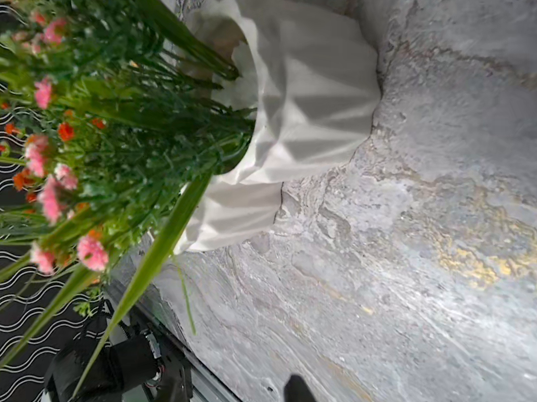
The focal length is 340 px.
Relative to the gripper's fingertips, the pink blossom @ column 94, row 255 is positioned 0.042 m left, 0.032 m up and 0.018 m forward.
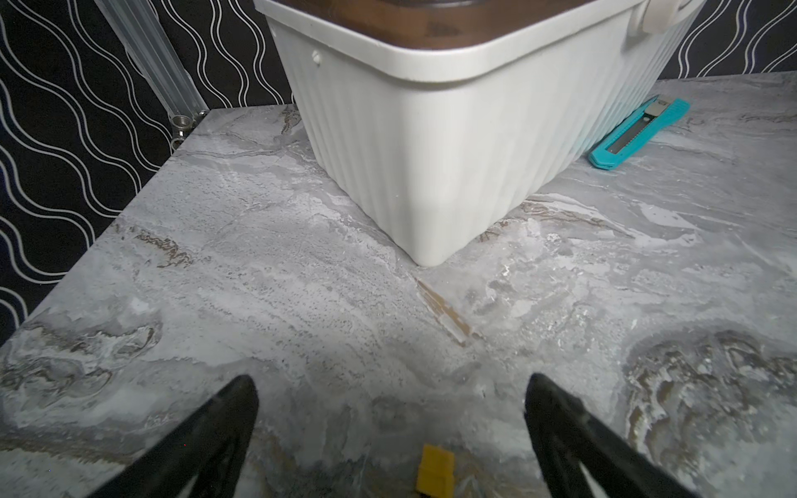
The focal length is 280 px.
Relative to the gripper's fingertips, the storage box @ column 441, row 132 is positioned 0.020 m right, 0.072 m up and 0.057 m forward.
